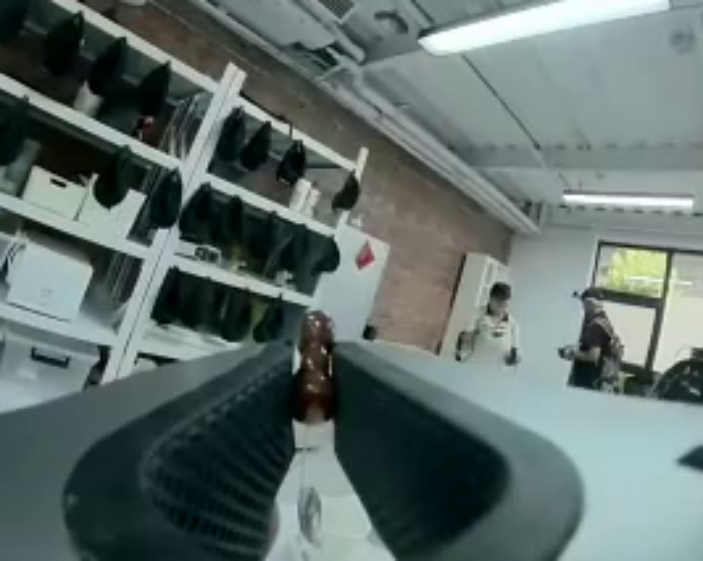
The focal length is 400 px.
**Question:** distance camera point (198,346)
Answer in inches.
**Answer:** 88.8

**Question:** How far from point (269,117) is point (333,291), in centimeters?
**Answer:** 129.9

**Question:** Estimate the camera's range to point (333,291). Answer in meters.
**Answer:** 2.858

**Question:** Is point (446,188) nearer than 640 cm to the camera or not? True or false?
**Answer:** True

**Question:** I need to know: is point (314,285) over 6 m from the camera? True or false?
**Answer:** False

